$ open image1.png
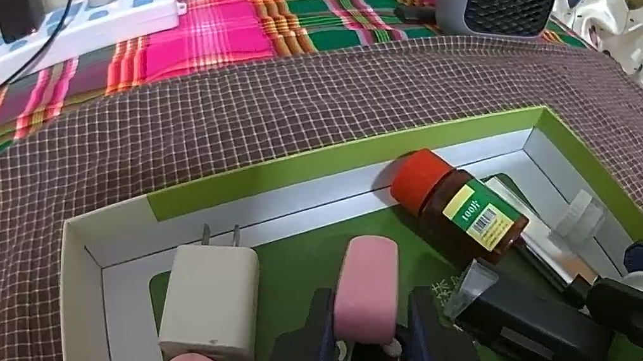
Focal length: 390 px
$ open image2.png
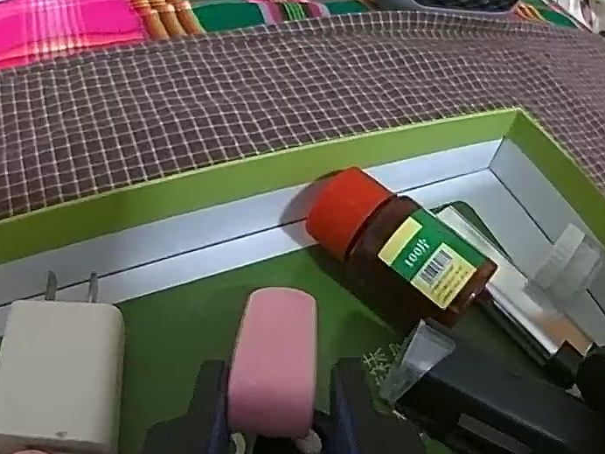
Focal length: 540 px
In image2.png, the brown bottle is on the right.
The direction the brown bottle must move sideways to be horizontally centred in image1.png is left.
